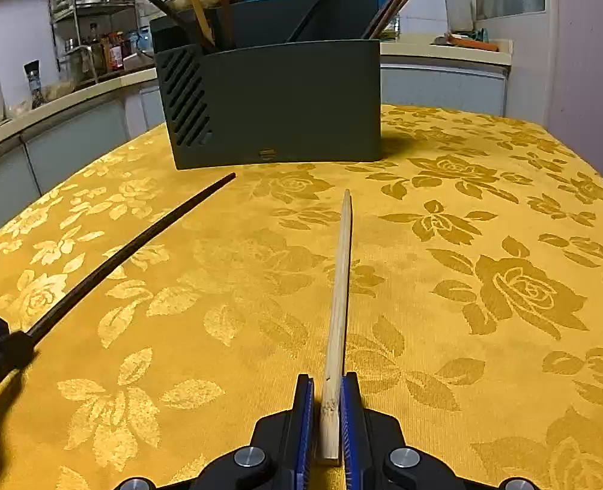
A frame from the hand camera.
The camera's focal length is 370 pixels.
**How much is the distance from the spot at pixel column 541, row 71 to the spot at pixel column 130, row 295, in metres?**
~0.854 m.

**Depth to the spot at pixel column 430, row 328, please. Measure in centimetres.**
~14.7 cm.

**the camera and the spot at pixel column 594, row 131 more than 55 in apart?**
No.

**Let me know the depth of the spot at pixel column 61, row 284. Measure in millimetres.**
~206 mm.

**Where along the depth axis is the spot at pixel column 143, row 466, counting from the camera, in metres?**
~0.102 m.

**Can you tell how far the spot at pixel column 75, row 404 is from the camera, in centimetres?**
~12.5 cm.

